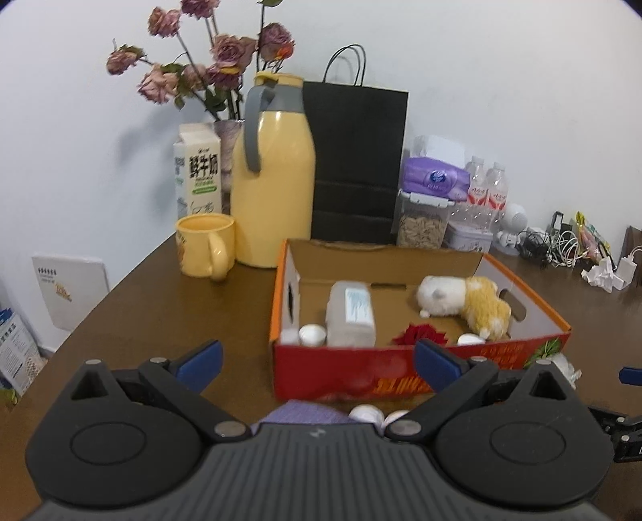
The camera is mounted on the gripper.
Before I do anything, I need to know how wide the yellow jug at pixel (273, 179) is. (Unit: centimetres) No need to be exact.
about 13 cm

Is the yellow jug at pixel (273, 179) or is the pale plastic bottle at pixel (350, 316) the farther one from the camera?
the yellow jug

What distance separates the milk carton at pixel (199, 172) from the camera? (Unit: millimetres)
about 492 mm

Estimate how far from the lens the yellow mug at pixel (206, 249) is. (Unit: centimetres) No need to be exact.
about 41 cm

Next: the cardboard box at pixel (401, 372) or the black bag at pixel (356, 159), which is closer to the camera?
the cardboard box

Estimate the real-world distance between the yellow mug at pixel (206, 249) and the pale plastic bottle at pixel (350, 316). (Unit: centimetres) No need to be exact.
about 25 cm

